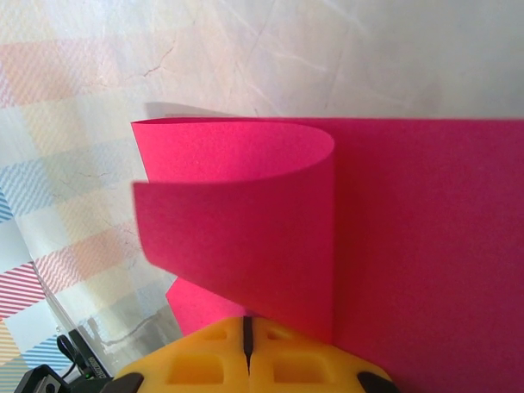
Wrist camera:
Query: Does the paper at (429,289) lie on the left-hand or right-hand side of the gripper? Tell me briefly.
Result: The paper at (429,289) lies to the gripper's right.
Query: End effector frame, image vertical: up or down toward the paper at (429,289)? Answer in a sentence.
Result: Judging by the wrist camera, the tool tip reaches alignment with the paper at (429,289) by moving up.
